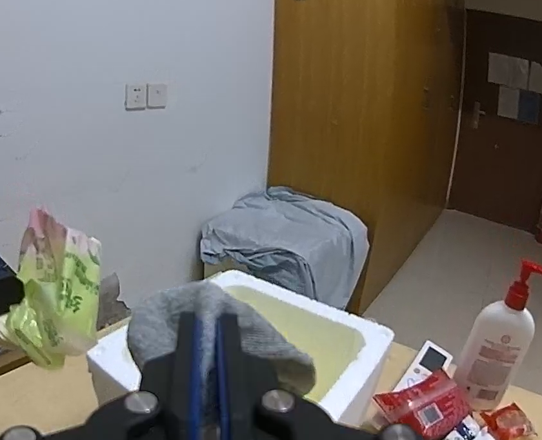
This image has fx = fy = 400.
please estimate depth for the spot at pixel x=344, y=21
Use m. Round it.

1.5 metres

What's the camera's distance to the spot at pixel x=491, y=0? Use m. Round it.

3.0 metres

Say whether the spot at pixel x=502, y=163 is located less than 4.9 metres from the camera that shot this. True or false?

true

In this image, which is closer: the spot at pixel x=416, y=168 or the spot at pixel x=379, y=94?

the spot at pixel x=379, y=94

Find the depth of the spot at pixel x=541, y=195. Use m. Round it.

3.3 metres

